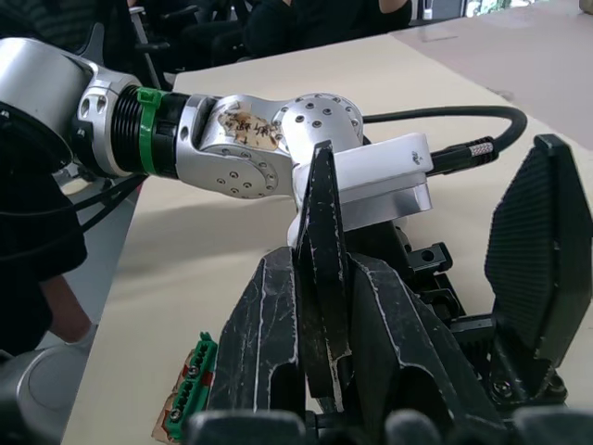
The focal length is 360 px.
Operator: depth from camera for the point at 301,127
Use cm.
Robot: 20.8 centimeters
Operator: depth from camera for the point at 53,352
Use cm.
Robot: 33.4 centimeters
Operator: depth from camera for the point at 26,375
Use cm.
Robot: 30.9 centimeters
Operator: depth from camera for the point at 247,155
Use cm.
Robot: 21.6 centimeters
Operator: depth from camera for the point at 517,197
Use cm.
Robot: 8.3 centimeters
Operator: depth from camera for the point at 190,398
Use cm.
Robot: 16.8 centimeters
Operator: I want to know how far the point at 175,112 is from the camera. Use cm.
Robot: 21.7 centimeters
